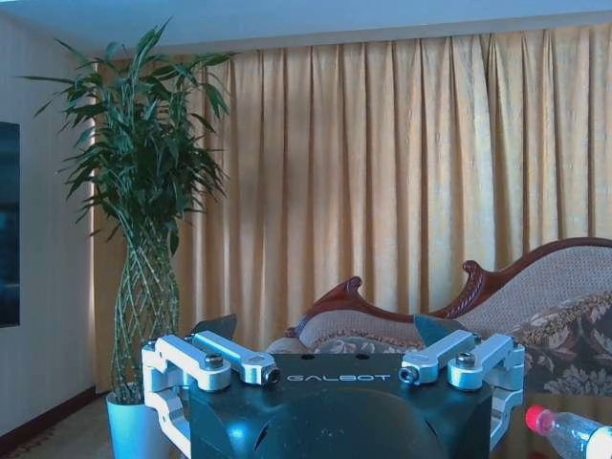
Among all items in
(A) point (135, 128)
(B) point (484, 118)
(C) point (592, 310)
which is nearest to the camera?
(C) point (592, 310)

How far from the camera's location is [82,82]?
6.071 ft

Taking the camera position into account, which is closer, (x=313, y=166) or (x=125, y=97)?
(x=125, y=97)

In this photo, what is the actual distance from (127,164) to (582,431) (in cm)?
179.4

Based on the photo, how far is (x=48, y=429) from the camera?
2166 millimetres

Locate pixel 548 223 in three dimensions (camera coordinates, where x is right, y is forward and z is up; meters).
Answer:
(1.466, 2.271, 0.071)

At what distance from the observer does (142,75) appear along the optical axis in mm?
2418

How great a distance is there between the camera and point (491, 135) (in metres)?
2.28

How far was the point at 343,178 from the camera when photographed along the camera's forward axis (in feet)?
7.92

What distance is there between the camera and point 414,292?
2340 millimetres

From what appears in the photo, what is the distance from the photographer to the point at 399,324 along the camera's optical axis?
178.6 cm

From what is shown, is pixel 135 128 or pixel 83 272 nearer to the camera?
pixel 135 128

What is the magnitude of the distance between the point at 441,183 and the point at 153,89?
1.71 metres

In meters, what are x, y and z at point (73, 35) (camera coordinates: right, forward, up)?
(-1.372, 2.186, 1.168)

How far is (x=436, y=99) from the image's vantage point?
2.34 meters

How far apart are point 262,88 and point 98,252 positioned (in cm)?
158.2

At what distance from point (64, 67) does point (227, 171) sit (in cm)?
119.0

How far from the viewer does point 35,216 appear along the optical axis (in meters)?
2.14

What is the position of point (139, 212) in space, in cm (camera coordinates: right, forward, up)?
(-80.6, 179.7, 10.6)

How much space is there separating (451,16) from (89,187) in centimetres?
247.3

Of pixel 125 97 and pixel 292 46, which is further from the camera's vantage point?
pixel 292 46

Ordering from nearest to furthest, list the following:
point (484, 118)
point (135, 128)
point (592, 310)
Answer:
point (592, 310), point (135, 128), point (484, 118)

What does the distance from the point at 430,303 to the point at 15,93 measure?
264.4cm
